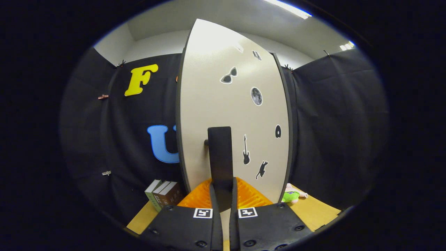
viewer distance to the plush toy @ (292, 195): 28.0cm
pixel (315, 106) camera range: 83.4cm
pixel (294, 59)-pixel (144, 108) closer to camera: pixel (144, 108)
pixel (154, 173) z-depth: 56.6cm
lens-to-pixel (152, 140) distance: 58.1cm
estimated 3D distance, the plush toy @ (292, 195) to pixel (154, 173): 73.0cm
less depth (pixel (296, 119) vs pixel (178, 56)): pixel (178, 56)
